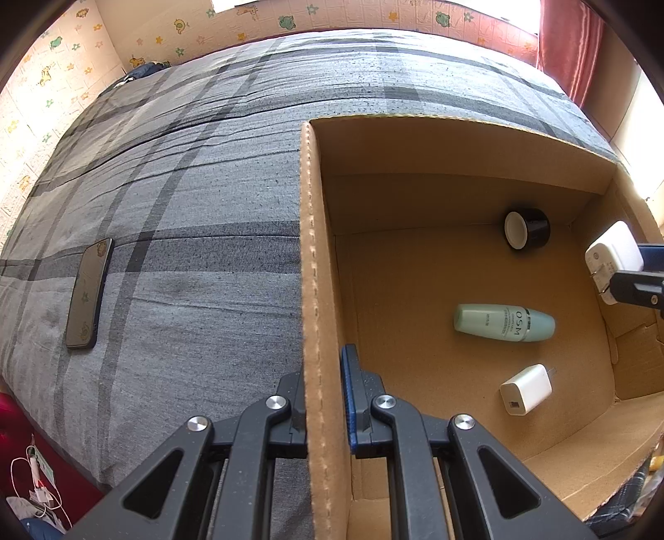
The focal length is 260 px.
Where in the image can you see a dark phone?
[88,293]

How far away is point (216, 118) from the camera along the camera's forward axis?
13.55 inches

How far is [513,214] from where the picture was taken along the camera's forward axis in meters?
0.174

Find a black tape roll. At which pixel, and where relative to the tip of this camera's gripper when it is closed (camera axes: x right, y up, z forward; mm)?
[528,234], offset (168, 79, 32)

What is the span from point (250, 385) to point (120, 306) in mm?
177

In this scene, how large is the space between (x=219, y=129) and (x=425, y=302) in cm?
38.5

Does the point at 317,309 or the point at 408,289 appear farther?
the point at 408,289

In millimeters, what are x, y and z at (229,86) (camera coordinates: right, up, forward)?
(-217, 443, 405)

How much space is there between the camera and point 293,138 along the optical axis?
0.931 feet

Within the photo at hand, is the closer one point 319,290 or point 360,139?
point 319,290

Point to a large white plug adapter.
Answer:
(614, 257)

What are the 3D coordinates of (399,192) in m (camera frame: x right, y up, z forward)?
(0.050, 0.067, 0.167)

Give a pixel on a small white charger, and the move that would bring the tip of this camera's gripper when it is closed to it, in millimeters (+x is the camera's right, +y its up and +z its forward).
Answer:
[526, 388], offset (133, -33, -9)

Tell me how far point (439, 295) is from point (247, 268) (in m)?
0.158

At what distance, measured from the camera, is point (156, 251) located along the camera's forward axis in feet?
0.755

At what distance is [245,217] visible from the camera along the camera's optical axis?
0.770 ft

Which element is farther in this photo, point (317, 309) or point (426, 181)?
point (426, 181)

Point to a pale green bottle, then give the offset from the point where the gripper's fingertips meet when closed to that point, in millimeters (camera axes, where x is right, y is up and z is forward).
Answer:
(504, 323), offset (122, 10, 15)

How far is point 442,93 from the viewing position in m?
0.315

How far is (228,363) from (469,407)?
0.182m

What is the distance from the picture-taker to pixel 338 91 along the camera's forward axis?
330mm

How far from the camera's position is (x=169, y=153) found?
314 mm

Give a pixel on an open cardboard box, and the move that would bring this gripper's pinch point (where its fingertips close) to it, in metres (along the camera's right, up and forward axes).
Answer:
(315, 249), offset (-0.004, 0.047, -0.046)
